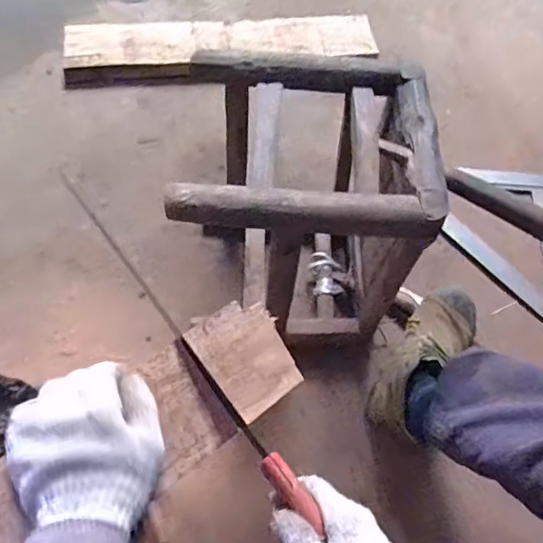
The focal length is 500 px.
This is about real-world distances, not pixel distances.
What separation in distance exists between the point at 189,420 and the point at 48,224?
0.626 m

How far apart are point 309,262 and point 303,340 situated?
155 millimetres

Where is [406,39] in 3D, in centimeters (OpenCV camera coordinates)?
(31.2, -53.6, 115.5)

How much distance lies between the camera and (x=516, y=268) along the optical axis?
37.81 inches

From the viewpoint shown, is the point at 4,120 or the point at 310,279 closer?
the point at 310,279

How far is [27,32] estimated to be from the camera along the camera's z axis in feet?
4.088

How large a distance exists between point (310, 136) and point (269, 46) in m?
0.225

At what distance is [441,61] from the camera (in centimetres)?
118.0

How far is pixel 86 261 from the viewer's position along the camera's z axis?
913 millimetres

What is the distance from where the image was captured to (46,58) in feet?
3.546

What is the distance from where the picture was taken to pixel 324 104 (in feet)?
3.447

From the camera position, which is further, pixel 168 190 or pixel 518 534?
pixel 518 534

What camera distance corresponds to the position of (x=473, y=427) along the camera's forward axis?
0.586 metres

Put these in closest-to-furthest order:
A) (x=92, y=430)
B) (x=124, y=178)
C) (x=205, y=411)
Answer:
(x=92, y=430), (x=205, y=411), (x=124, y=178)

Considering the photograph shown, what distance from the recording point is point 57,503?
376mm

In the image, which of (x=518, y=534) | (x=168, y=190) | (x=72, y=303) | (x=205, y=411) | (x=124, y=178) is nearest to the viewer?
(x=205, y=411)

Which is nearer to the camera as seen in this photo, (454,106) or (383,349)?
(383,349)

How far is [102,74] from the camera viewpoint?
1.049m

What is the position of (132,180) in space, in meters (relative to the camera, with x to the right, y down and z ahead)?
(-0.282, -0.184, 1.016)

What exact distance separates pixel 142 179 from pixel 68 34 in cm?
36.3

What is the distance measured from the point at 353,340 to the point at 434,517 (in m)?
0.289

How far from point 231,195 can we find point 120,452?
0.278 m

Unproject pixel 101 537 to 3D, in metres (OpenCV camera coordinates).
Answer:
(-0.119, 0.186, 0.351)
